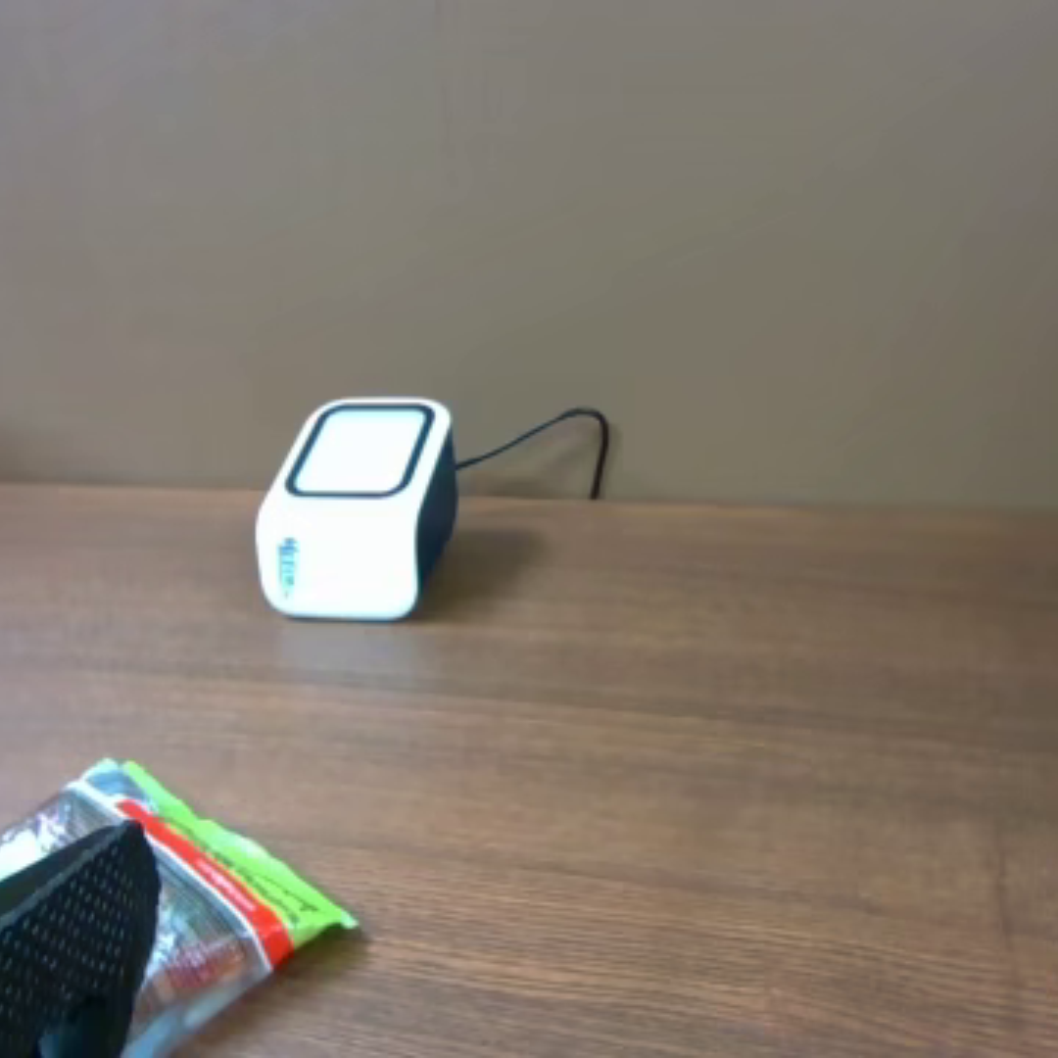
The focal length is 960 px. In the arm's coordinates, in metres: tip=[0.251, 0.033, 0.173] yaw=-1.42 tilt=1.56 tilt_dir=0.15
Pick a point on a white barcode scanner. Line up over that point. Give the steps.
White barcode scanner: at (360, 509)
Going straight down, the gripper lands: below the image
Gap right in the image ~ -0.141 m
Gap up in the image ~ 0.381 m
Image right, in the arm's axes = (cos(yaw), sin(yaw)) = (cos(-1.42), sin(-1.42)) = (0.150, -0.989)
Image up, in the arm's axes = (-sin(yaw), cos(yaw)) = (0.989, 0.150)
Move = gap right * image right + gap up * image up = -0.141 * (0.150, -0.989) + 0.381 * (0.989, 0.150) = (0.356, 0.197) m
New position = tip + move = (0.251, 0.033) + (0.356, 0.197) = (0.607, 0.230) m
Distance to move = sqrt(0.356**2 + 0.197**2) = 0.407 m
Already lined up (within 0.02 m)? 0.407 >= 0.02, so no
